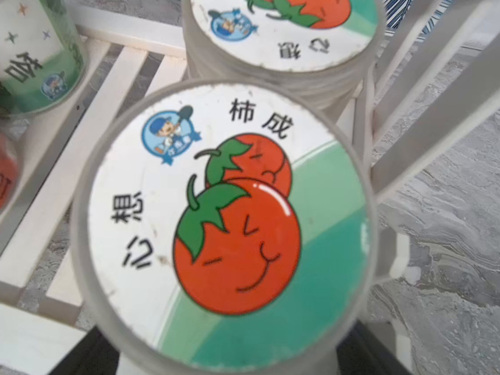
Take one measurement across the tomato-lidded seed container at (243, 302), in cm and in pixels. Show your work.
True size ≈ 7.8 cm
Opposite edges: (72, 236), (376, 236)
Apparent size = 376 - 72 = 304 px
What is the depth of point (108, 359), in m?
0.09
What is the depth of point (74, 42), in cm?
19.7
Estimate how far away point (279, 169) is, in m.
0.09
